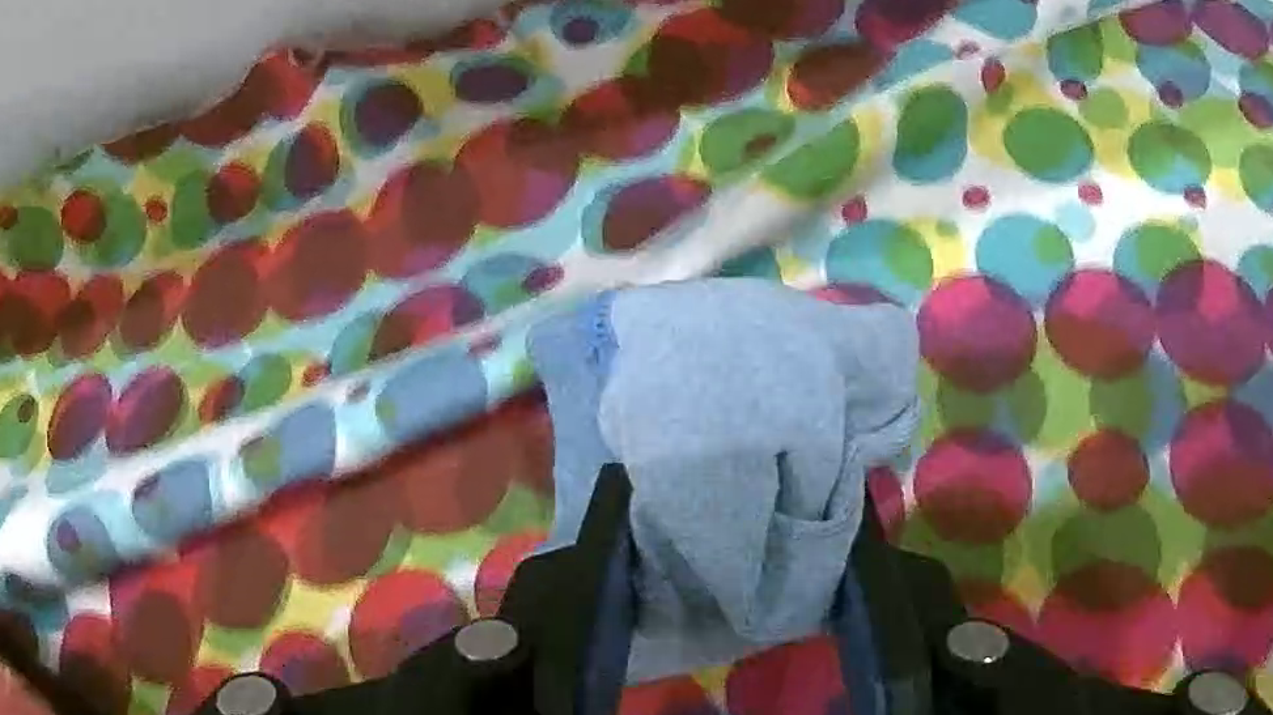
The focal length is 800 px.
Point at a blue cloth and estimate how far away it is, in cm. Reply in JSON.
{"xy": [746, 405], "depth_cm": 10.4}
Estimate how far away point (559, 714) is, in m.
0.069
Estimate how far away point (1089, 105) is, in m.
0.193
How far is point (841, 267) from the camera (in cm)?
17.6
